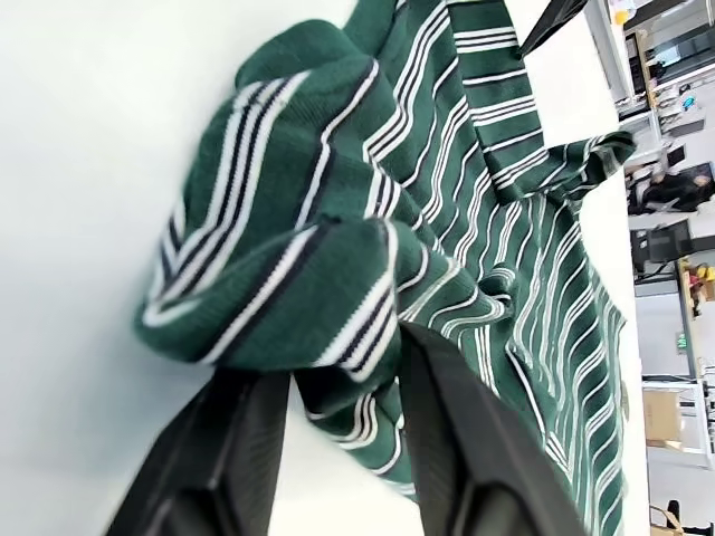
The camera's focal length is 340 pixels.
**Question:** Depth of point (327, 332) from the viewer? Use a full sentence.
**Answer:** Measured from the camera, point (327, 332) is 66 mm away.

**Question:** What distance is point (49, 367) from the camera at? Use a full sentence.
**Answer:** Measured from the camera, point (49, 367) is 73 mm away.

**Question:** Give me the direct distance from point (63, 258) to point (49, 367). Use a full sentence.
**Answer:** The direct distance between point (63, 258) and point (49, 367) works out to 24 mm.

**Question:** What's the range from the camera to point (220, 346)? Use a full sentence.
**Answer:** From where the picture was taken, point (220, 346) is about 66 mm away.

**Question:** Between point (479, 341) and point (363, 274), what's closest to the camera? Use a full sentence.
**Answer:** Measured from the camera, the closer of point (479, 341) and point (363, 274) is point (363, 274).

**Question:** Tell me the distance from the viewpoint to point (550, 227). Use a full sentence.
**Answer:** Looking through the camera, point (550, 227) is about 270 mm away.

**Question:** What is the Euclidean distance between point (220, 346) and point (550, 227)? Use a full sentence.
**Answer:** The direct distance between point (220, 346) and point (550, 227) works out to 280 mm.

